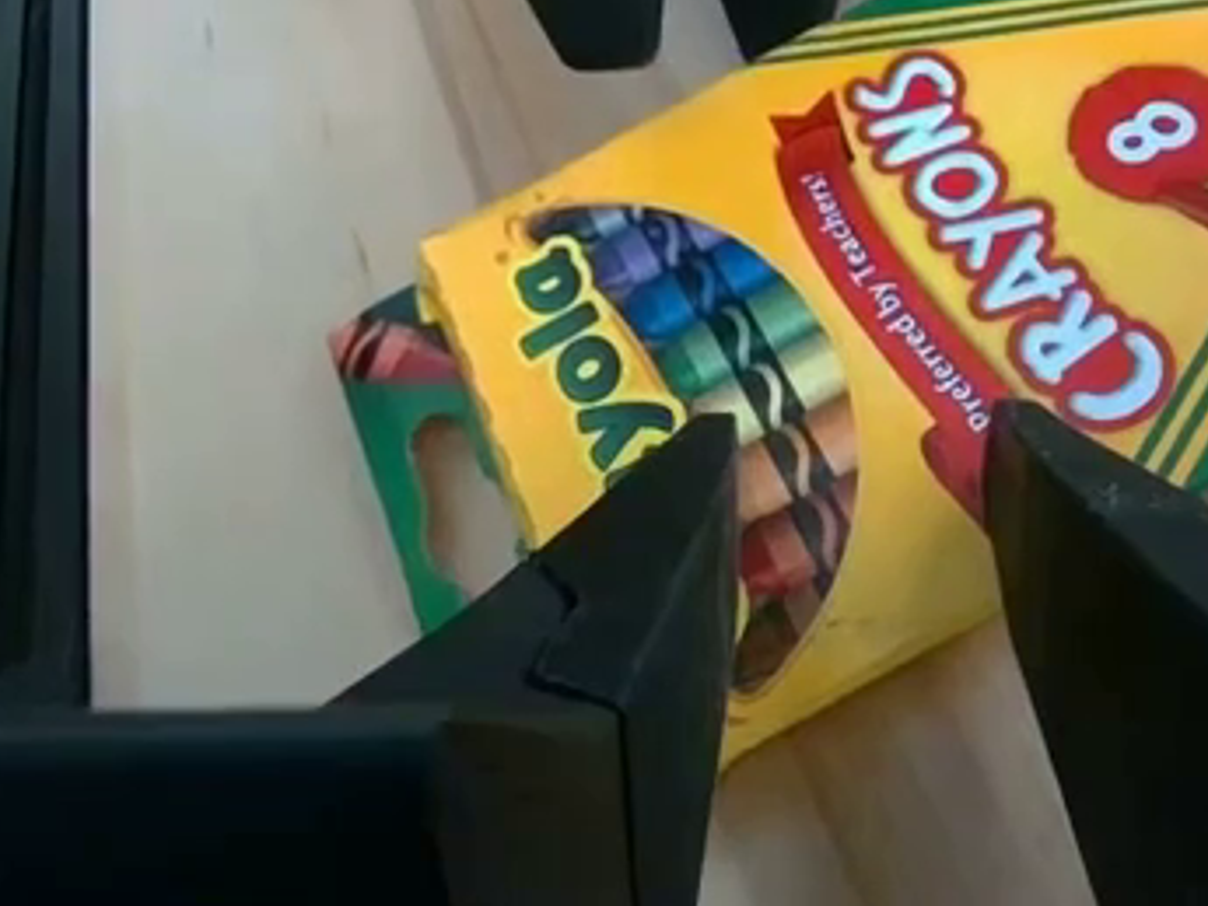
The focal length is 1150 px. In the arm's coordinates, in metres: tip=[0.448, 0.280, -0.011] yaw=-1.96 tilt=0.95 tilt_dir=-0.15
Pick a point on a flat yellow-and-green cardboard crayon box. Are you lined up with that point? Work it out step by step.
Flat yellow-and-green cardboard crayon box: at (996, 257)
Spot straight below the gripper: (892, 483)
Error right in the image ≈ 0.012 m
Error up in the image ≈ 0.024 m
Image right, in the arm's axes = (cos(yaw), sin(yaw)) = (cos(-1.96), sin(-1.96)) = (-0.379, -0.925)
Image up, in the arm's axes = (-sin(yaw), cos(yaw)) = (0.925, -0.379)
Move = error right × image right + error up × image up = 0.012 × (-0.379, -0.925) + 0.024 × (0.925, -0.379) = (0.018, -0.020) m
New position = tip + move = (0.448, 0.280) + (0.018, -0.020) = (0.466, 0.260) m
Length of the move = √(0.018² + (-0.020)²) = 0.027 m
Lined up (within 0.02 m)? 0.027 ≥ 0.02, so no
